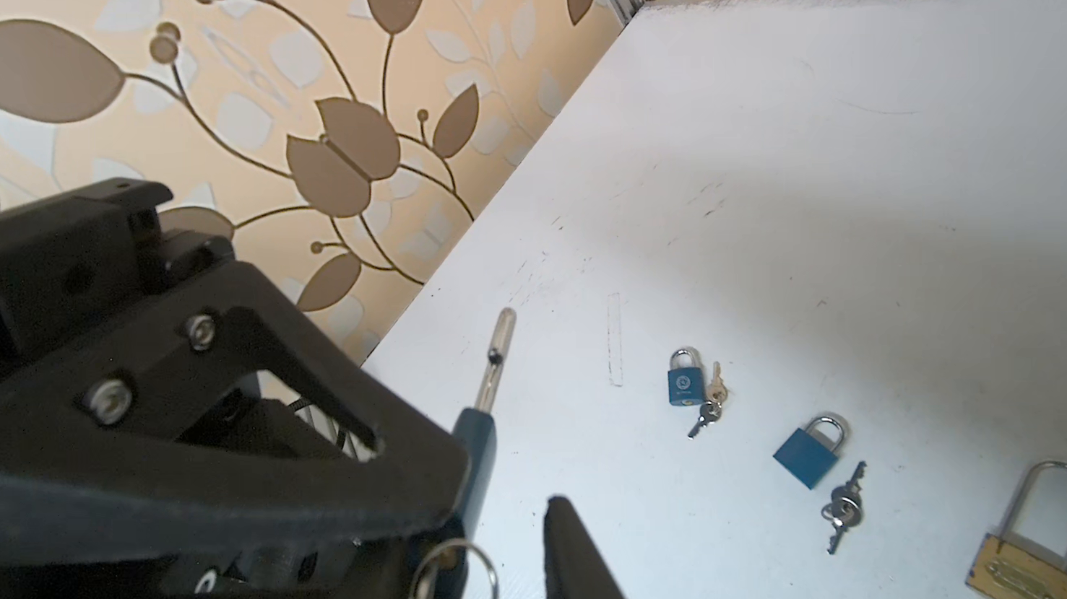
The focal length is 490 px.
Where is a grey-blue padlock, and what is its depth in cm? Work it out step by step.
Position in the image: (683, 377)
Edge pixels: (684, 348), (687, 405)
Span in pixels = √((687 - 684)² + (405 - 348)²) = 57 px
Actual span ≈ 4.6 cm
Distance = focal length × actual span / span in pixels = 490 × 4.6 / 57 = 39.5 cm
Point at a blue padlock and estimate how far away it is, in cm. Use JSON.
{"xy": [808, 459], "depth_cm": 29.7}
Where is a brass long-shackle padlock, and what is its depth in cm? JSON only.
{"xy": [1034, 588], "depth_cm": 21.5}
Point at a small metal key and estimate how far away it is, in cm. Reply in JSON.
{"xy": [842, 509], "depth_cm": 27.8}
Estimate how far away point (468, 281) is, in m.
0.636
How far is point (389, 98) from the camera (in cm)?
67.6
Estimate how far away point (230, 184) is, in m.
0.614
